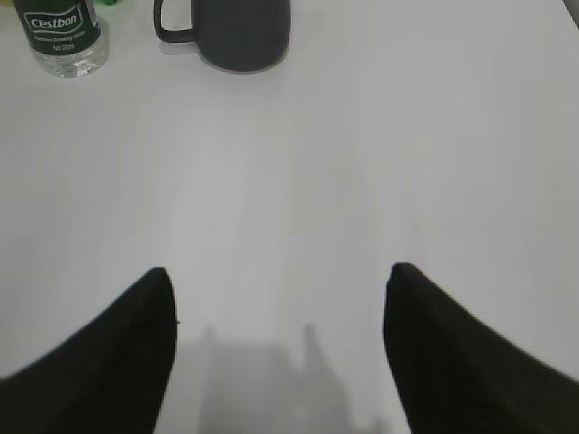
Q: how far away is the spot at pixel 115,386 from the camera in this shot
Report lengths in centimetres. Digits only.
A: 8.3
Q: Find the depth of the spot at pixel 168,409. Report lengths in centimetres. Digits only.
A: 26.4
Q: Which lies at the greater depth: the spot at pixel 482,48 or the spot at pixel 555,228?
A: spot at pixel 482,48
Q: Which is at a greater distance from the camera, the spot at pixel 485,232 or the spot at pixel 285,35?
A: spot at pixel 285,35
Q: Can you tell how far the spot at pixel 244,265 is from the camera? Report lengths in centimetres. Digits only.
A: 31.4
